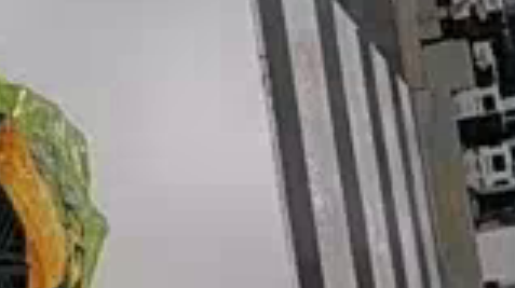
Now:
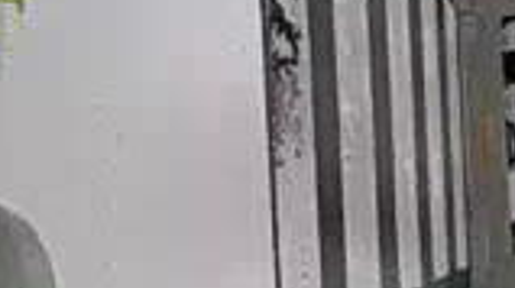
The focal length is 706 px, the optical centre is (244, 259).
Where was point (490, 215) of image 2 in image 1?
[464, 280]
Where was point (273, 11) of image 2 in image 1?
hidden
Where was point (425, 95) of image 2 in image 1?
[391, 174]
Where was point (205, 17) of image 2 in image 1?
[245, 274]
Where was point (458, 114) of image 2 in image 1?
[422, 187]
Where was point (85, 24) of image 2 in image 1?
out of view
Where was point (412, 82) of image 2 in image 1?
[378, 164]
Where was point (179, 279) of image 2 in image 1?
out of view
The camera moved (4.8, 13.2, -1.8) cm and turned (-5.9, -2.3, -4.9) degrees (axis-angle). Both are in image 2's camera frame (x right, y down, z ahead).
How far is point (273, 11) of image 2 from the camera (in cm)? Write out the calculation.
Same point in image 1: hidden, so can't triangulate
Depth ≈ 250.5 cm
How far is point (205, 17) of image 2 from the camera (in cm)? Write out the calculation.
Same point in image 1: (245, 274)
Lens distortion: small
Corrected for the turn = (245, 274) rotated by (5.9, 2.3, 4.9) degrees = (275, 202)
Parallax in y = 202 - 17 = 185 px
Pixels from centre = 202 - 259 = -57 px
Depth = (focal length * move down - pixels from centre * move ahead) / parallax = (706 * 13.2 - (-57) * (-1.8)) / 185 = (9319.2 - 102.6) / 185 = 9216.6 / 185 = 49.8 cm
